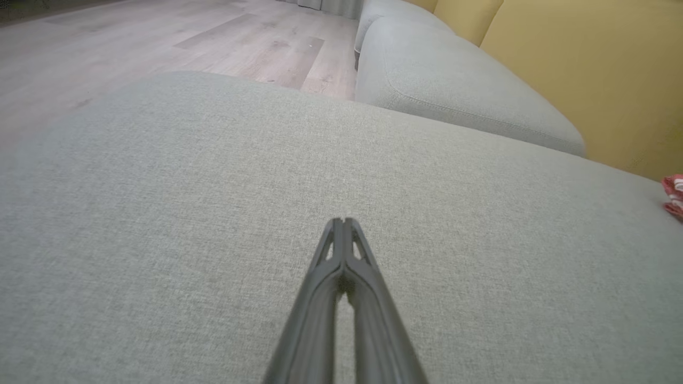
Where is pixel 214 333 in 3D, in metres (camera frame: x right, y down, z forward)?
(-0.066, 0.068, 0.134)

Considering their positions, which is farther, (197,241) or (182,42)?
(182,42)

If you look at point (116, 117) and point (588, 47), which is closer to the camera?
point (116, 117)

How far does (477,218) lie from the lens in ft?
0.750

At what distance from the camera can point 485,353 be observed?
0.152 meters

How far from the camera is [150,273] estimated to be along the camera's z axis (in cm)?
14.7

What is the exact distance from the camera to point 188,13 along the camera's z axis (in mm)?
1889

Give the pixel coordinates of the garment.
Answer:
(673,195)

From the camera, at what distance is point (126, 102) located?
0.277m

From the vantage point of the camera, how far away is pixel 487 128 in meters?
0.595

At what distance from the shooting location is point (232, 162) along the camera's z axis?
0.224 m

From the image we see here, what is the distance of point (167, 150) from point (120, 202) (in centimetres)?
6.4

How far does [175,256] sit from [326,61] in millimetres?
1825

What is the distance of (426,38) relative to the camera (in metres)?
0.975

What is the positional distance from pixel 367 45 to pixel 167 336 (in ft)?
4.247

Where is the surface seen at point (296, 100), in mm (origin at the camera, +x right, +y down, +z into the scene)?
(-60, -141, 353)

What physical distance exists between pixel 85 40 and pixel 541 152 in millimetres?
1923

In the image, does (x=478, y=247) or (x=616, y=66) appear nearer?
(x=478, y=247)
